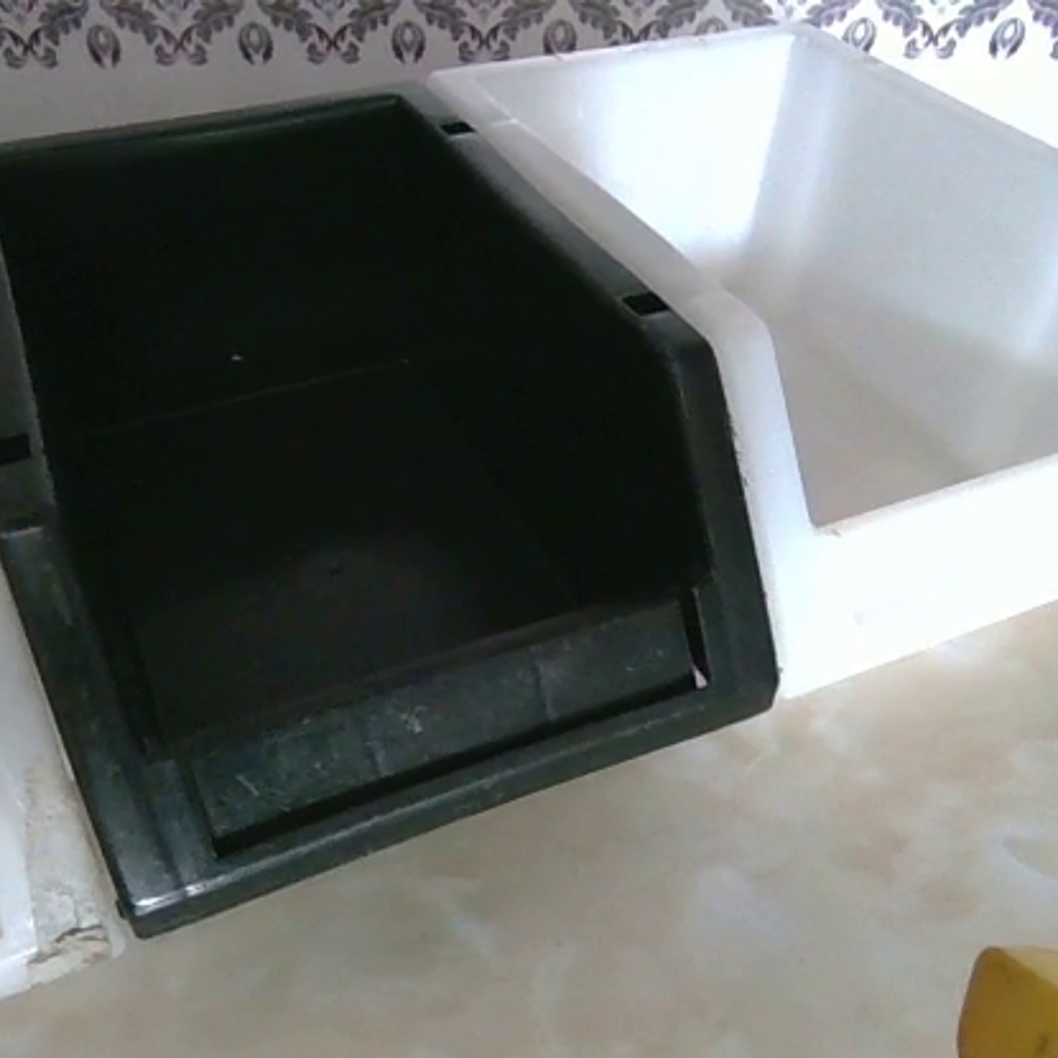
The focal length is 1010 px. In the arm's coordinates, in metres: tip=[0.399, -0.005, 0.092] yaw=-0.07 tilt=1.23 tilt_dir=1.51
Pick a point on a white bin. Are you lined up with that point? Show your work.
White bin: at (959, 330)
Spot straight below the gripper: below the image
Offset right in the image ≈ 0.130 m
Offset up in the image ≈ 0.201 m
Image right, in the arm's axes = (cos(yaw), sin(yaw)) = (cos(-0.07), sin(-0.07)) = (0.998, -0.070)
Image up, in the arm's axes = (-sin(yaw), cos(yaw)) = (0.070, 0.998)
Move = offset right · image right + offset up · image up = 0.130 · (0.998, -0.070) + 0.201 · (0.070, 0.998) = (0.144, 0.191) m
Target = tip + move = (0.399, -0.005) + (0.144, 0.191) = (0.543, 0.186) m
Distance to move = √(0.144² + 0.191²) = 0.239 m
Lined up (within 0.02 m)? 0.239 ≥ 0.02, so no
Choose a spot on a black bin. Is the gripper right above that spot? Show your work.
Black bin: at (370, 516)
Spot straight below the gripper: below the image
Offset right in the image ≈ -0.025 m
Offset up in the image ≈ 0.161 m
Image right, in the arm's axes = (cos(yaw), sin(yaw)) = (cos(-0.07), sin(-0.07)) = (0.998, -0.070)
Image up, in the arm's axes = (-sin(yaw), cos(yaw)) = (0.070, 0.998)
Move = offset right · image right + offset up · image up = -0.025 · (0.998, -0.070) + 0.161 · (0.070, 0.998) = (-0.014, 0.162) m
Target = tip + move = (0.399, -0.005) + (-0.014, 0.162) = (0.385, 0.157) m
Distance to move = √((-0.014)² + 0.162²) = 0.163 m
Lined up (within 0.02 m)? 0.163 ≥ 0.02, so no
